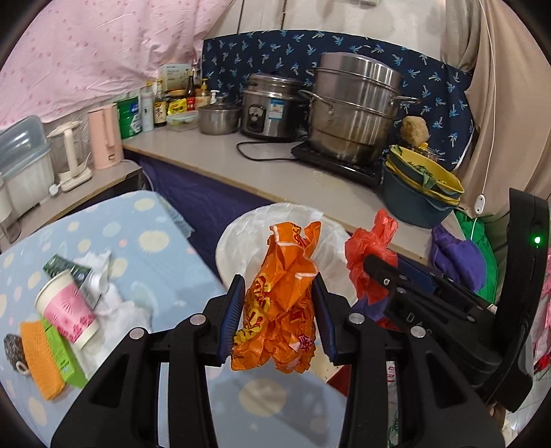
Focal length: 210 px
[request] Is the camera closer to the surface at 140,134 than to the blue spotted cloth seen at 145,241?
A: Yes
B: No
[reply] B
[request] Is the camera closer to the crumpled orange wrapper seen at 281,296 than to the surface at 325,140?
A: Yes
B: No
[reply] A
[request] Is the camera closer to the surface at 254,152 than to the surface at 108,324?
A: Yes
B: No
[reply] B
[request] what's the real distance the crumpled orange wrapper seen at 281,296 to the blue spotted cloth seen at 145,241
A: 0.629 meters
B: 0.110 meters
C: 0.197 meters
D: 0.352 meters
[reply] D
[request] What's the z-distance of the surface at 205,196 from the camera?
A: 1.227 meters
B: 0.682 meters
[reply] B
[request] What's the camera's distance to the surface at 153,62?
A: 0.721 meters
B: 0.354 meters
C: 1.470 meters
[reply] A
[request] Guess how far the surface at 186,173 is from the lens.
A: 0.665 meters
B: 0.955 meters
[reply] A
